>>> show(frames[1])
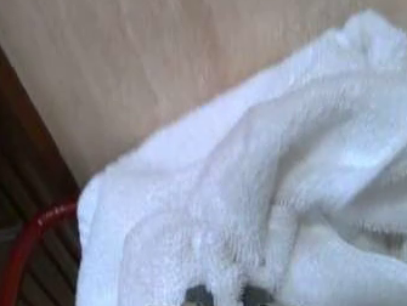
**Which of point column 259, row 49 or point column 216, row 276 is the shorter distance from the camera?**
Point column 216, row 276.

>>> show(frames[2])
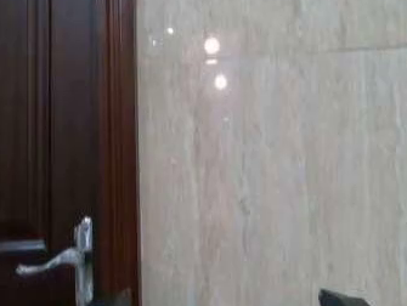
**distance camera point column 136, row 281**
548 mm.

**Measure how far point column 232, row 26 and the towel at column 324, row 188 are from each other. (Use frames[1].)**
109 mm.

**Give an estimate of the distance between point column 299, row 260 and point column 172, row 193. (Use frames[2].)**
196 mm.

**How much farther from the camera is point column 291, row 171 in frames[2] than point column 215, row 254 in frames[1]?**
368 mm.

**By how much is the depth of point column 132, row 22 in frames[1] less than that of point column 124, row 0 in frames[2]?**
313 mm.

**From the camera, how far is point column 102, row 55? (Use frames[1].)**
285 mm.

